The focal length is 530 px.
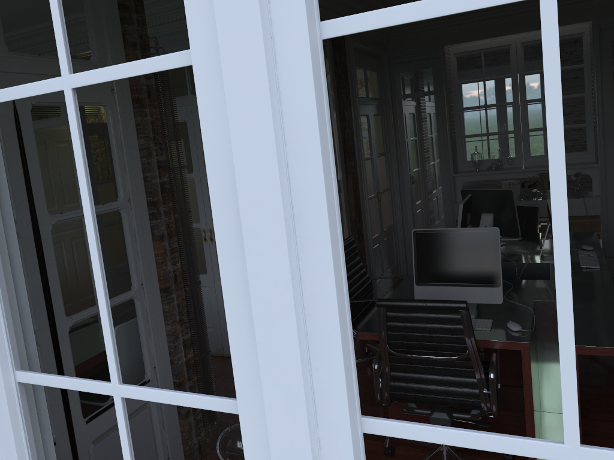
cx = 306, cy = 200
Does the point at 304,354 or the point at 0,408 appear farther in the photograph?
the point at 0,408

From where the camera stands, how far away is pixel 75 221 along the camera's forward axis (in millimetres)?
2268

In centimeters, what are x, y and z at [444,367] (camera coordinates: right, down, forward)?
(66, 80, 255)

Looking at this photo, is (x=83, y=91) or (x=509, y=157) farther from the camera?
(x=509, y=157)

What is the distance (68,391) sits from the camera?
2.17 meters

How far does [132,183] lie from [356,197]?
2821 mm

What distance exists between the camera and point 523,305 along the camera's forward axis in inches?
119

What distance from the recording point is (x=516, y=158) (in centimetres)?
614

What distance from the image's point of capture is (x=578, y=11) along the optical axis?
5372 mm

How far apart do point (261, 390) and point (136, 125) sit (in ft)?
6.82

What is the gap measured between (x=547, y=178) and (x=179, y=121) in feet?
12.9

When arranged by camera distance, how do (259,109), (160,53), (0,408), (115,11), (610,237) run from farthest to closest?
(610,237) → (160,53) → (115,11) → (0,408) → (259,109)

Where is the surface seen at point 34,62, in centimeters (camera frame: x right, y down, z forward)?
(-107, -54, 209)

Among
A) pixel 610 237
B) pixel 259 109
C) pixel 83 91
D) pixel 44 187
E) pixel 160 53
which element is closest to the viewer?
pixel 259 109

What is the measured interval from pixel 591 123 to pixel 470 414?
426cm

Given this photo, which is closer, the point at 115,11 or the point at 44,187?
the point at 44,187

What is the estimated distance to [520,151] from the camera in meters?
6.11

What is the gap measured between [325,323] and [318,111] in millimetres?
286

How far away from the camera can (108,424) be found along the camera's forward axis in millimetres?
2352

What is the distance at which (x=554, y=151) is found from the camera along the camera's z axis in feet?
1.96

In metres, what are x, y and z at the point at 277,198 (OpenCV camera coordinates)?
(-0.04, 0.00, 0.71)

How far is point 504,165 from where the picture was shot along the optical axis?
6.20 m

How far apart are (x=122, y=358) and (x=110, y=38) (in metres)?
1.49
